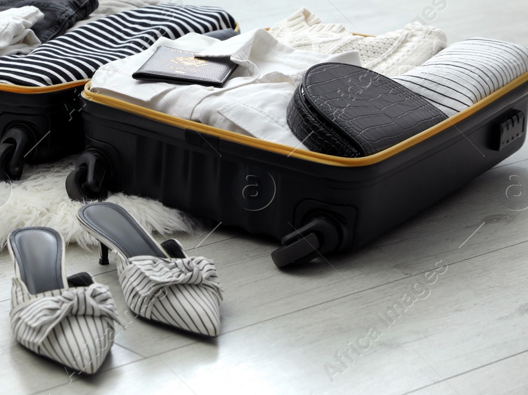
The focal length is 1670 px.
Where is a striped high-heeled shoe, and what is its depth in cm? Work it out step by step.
Pixel: (58, 304)
Edges: (16, 229), (95, 371)
Span in the image = sqrt((95 - 16)^2 + (371 - 229)^2) = 162 px
Physical span: about 16.6 cm
Distance = focal length * physical span / span in the image = 1670 * 16.6 / 162 = 171.1 cm
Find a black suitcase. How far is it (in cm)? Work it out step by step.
Pixel: (288, 174)
Edges: (70, 174), (522, 142)
Span in the image = sqrt((522 - 70)^2 + (174 - 142)^2) = 453 px
Physical span: about 52.7 cm
Distance = focal length * physical span / span in the image = 1670 * 52.7 / 453 = 194.3 cm
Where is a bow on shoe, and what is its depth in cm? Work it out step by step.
Pixel: (65, 307)
Edges: (19, 319), (114, 299)
Span in the image = sqrt((114 - 19)^2 + (319 - 299)^2) = 97 px
Physical span: about 9.9 cm
Distance = focal length * physical span / span in the image = 1670 * 9.9 / 97 = 170.4 cm
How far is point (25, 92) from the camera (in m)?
2.082
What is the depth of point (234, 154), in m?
1.918
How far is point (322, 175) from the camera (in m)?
1.856
